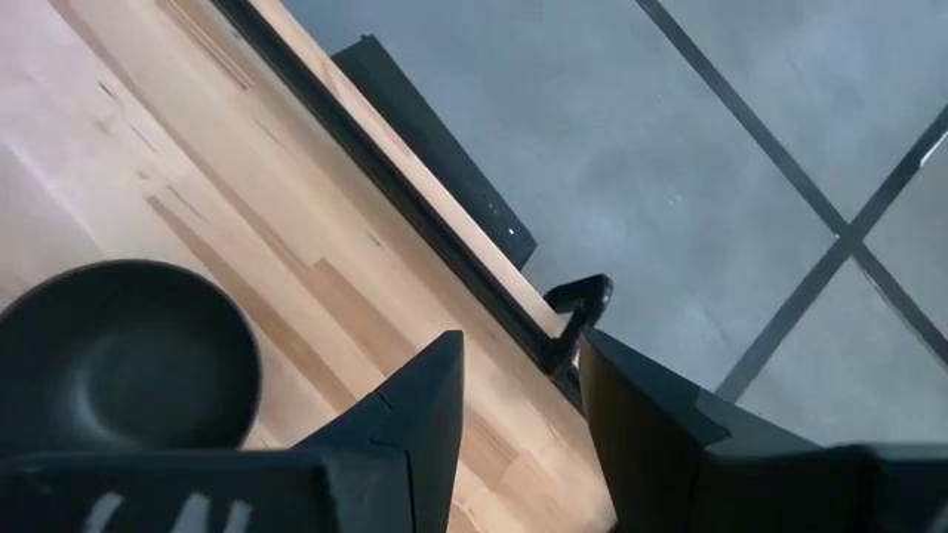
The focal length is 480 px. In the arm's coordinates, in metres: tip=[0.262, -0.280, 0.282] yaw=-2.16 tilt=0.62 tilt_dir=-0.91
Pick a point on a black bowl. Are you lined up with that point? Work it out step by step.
Black bowl: at (126, 356)
Going straight down, the gripper lands at: (413, 369)
Error right in the picture: about -0.199 m
Error up in the picture: about 0.006 m
Picture right, in the arm's axes = (cos(yaw), sin(yaw)) = (cos(-2.16), sin(-2.16)) = (-0.556, -0.831)
Picture up, in the arm's axes = (-sin(yaw), cos(yaw)) = (0.831, -0.556)
Move = error right * picture right + error up * picture up = -0.199 * (-0.556, -0.831) + 0.006 * (0.831, -0.556) = (0.116, 0.162) m
Goal = tip + move = (0.262, -0.280) + (0.116, 0.162) = (0.378, -0.118) m
Distance to move = sqrt(0.116^2 + 0.162^2) = 0.199 m
Lined up (within 0.02 m)? 0.199 >= 0.02, so no
